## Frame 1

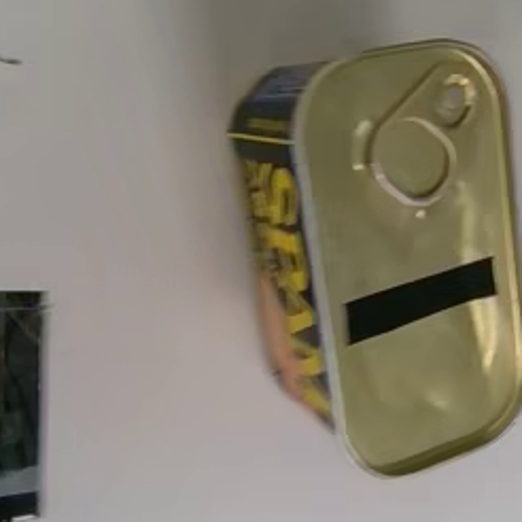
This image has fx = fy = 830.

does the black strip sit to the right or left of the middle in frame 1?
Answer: Right
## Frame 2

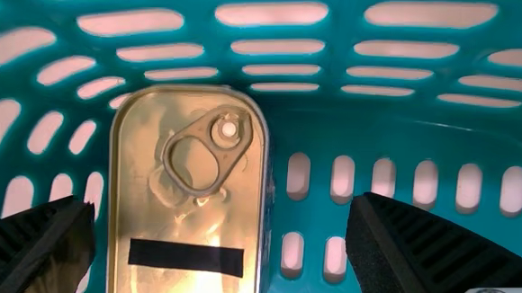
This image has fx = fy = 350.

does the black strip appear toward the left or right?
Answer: Left
